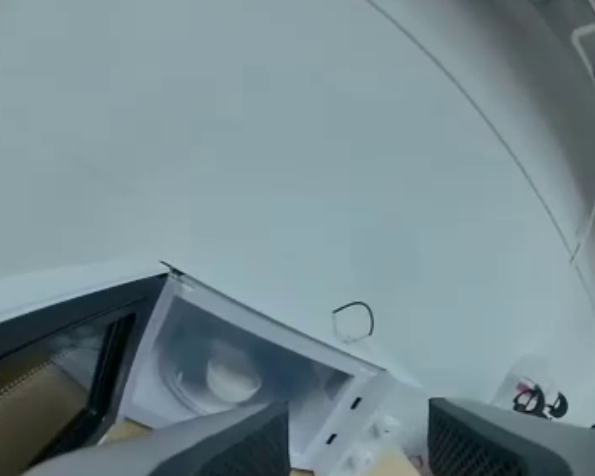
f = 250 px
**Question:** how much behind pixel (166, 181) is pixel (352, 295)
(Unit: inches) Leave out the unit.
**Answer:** 5.0

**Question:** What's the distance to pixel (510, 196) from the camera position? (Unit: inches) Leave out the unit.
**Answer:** 40.0

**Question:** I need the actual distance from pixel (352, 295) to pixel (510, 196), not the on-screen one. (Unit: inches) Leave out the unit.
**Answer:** 38.8

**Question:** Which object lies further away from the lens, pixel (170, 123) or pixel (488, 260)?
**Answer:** pixel (488, 260)

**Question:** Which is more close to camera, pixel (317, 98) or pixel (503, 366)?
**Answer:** pixel (317, 98)

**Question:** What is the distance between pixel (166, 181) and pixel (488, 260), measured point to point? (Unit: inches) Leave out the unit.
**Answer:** 53.7

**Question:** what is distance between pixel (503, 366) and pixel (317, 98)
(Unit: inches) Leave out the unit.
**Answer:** 67.7

